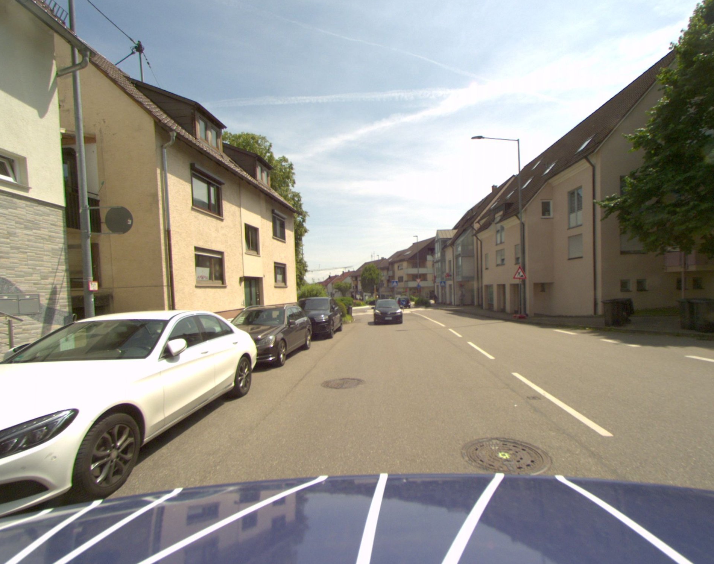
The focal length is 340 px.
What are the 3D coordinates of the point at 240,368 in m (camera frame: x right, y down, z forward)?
(-1.87, 1.42, 5.69)

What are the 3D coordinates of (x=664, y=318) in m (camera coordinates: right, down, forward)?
(13.69, 1.61, 14.00)

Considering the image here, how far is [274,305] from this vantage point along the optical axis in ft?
63.1

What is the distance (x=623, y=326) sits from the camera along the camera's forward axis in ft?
39.5

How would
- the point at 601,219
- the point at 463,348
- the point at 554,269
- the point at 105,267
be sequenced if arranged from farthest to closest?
the point at 554,269 > the point at 601,219 > the point at 105,267 > the point at 463,348

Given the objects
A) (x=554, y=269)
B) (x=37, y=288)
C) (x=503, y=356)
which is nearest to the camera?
(x=37, y=288)

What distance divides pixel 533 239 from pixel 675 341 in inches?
500

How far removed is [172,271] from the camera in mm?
11371

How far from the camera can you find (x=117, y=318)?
1101cm

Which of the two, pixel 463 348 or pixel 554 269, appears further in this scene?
pixel 554 269

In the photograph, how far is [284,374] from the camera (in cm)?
791

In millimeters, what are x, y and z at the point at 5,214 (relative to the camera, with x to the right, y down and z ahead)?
(-6099, -1144, 6631)

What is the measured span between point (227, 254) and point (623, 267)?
764 inches

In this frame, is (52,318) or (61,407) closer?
(61,407)

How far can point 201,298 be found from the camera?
12.7 metres

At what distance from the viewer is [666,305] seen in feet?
55.0

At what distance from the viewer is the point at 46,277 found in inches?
287

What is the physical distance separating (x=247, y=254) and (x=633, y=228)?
17.0 m

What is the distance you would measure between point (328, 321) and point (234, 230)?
584cm

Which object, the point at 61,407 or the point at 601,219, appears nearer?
the point at 61,407

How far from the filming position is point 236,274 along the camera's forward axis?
1530 centimetres

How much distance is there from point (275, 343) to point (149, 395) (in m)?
4.57

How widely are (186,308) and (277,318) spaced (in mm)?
4032
